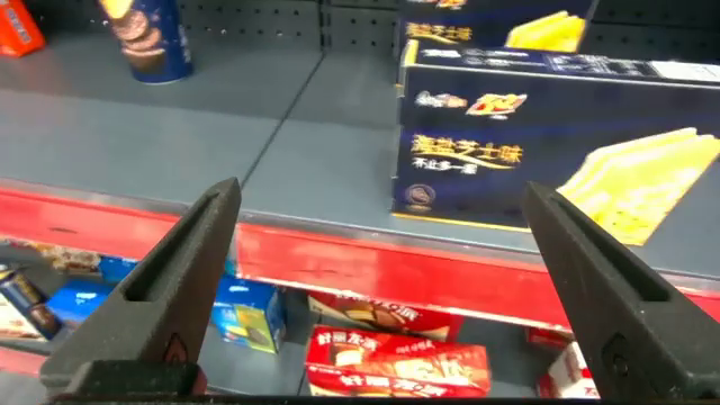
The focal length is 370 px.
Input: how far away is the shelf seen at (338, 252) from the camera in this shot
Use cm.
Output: About 23.3 cm.
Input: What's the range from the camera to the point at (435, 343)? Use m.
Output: About 0.444 m.
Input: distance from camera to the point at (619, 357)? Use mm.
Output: About 78 mm.
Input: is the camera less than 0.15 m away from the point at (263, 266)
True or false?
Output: False.
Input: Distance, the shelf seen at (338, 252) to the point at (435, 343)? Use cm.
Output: About 27.5 cm.
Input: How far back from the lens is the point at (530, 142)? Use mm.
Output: About 185 mm.
